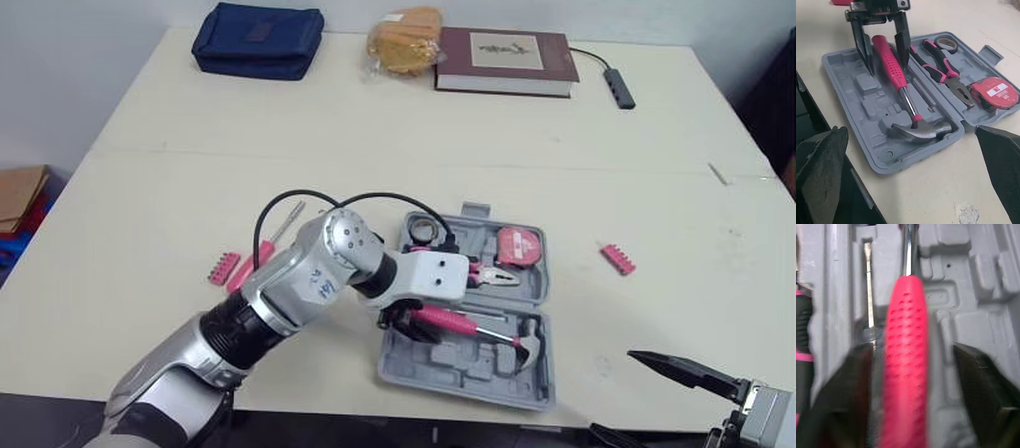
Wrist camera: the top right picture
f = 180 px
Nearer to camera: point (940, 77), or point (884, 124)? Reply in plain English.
Point (884, 124) is nearer the lens.

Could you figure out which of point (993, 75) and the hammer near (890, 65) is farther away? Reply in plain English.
The farther one is point (993, 75).

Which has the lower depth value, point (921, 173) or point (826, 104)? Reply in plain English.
Pretty sure it's point (921, 173).

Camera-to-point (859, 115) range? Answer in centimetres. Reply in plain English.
The camera is 22 centimetres from point (859, 115).

